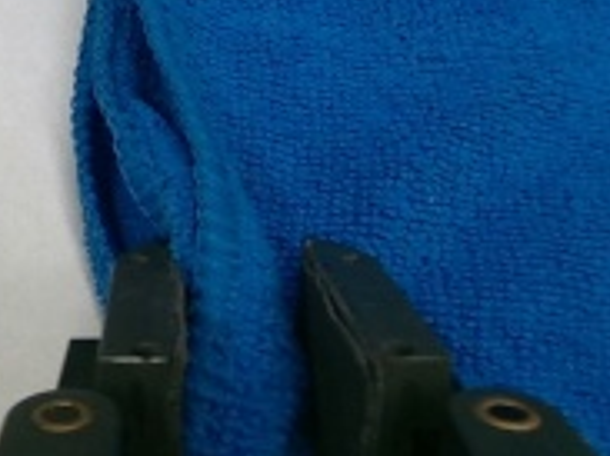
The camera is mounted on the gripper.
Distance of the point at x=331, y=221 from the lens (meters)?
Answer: The point at x=331, y=221 sits about 0.101 m away.
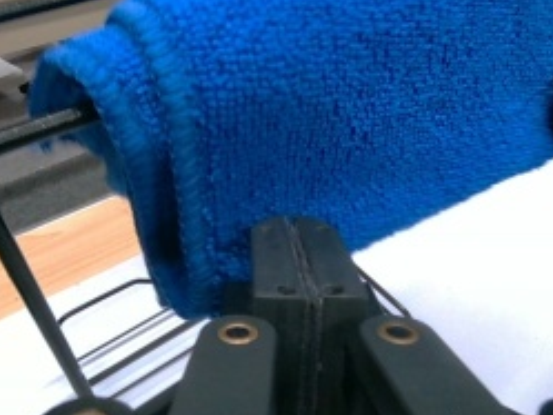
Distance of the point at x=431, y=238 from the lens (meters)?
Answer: The point at x=431, y=238 sits about 0.444 m away.
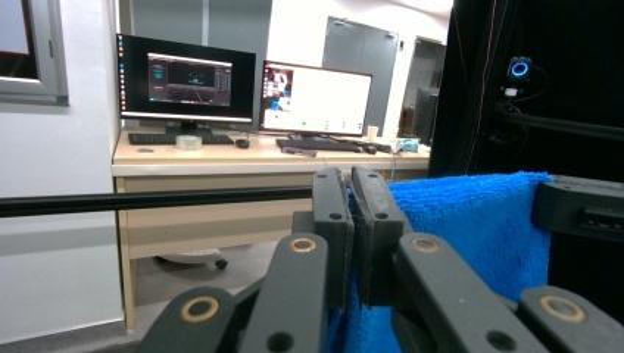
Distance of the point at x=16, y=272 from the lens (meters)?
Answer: The point at x=16, y=272 sits about 1.047 m away.
